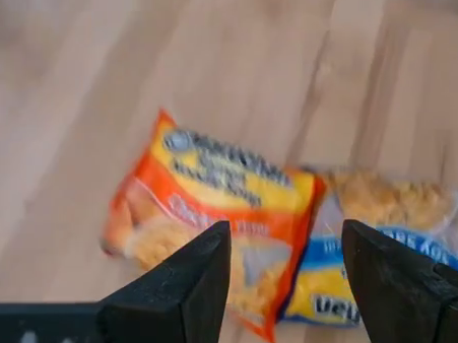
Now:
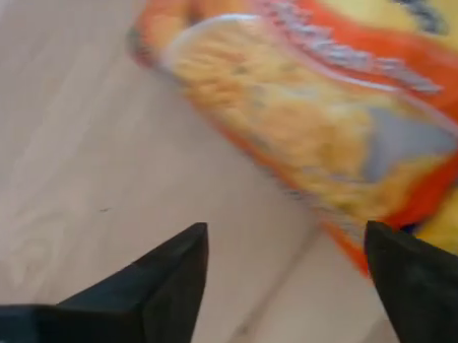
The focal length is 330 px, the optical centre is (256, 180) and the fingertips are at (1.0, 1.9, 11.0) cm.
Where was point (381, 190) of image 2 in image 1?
[259, 288]
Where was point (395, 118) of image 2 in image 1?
[253, 248]
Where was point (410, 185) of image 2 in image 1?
[276, 279]
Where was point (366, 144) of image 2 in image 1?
[243, 267]
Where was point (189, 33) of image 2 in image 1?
[136, 234]
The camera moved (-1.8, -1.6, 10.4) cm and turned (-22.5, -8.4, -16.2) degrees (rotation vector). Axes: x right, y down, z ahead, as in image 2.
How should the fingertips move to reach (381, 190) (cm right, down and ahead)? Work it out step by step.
In image 1: (259, 288)
Lens distortion: small
Without the rotation = (259, 288) rotated by (22.5, 8.4, 16.2) degrees = (295, 160)
Disparity in x = 295 - 381 = -86 px
Pixels from centre = 295 - 256 = 39 px
Depth = (focal length · move right - pixels from centre · move ahead) / disparity = (330 · (-1.8) - 39 · 10.4) / (-86) = (-594 - 405.6) / (-86) = -999.6 / (-86) = 11.6 cm
Right of the camera = (x - centre x) · depth / focal length = (381 - 256) · 11.6 / 330 = 4.4 cm
Down from the camera = (y - centre y) · depth / focal length = (190 - 180) · 11.6 / 330 = 0.4 cm
From the fingertips = (right, down, depth) - fingertips = (4.4, 0.4, 11.6) - (1.0, 1.9, 11.0) = (3.4, -1.5, 0.6) cm
If I closed now, would that point be between the fingertips? maybe
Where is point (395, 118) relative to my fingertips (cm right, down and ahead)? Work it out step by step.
In image 1: (253, 248)
Lens distortion: small
Without the rotation = (253, 248) rotated by (22.5, 8.4, 16.2) degrees = (301, 122)
Disparity in x = 301 - 395 = -94 px
Pixels from centre = 301 - 256 = 45 px
Depth = (focal length · move right - pixels from centre · move ahead) / disparity = (330 · (-1.8) - 45 · 10.4) / (-94) = (-594 - 468) / (-94) = -1062 / (-94) = 11.3 cm
Right of the camera = (x - centre x) · depth / focal length = (395 - 256) · 11.3 / 330 = 4.8 cm
Down from the camera = (y - centre y) · depth / focal length = (118 - 180) · 11.3 / 330 = -2.1 cm
From the fingertips = (right, down, depth) - fingertips = (4.8, -2.1, 11.3) - (1.0, 1.9, 11.0) = (3.8, -4.0, 0.3) cm
If I closed now, would that point be between the fingertips? no
